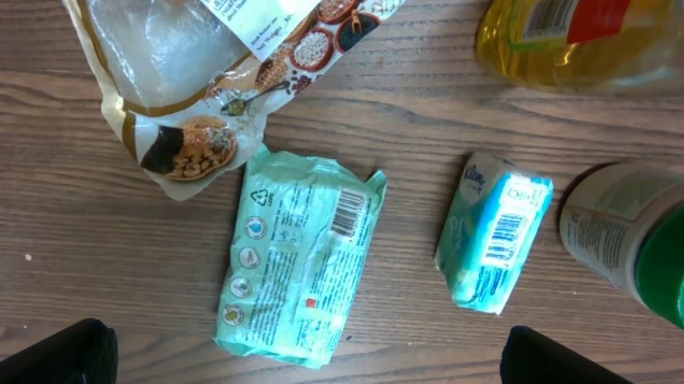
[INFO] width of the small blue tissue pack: 0.045m
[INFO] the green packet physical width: 0.074m
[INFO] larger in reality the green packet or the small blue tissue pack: the green packet
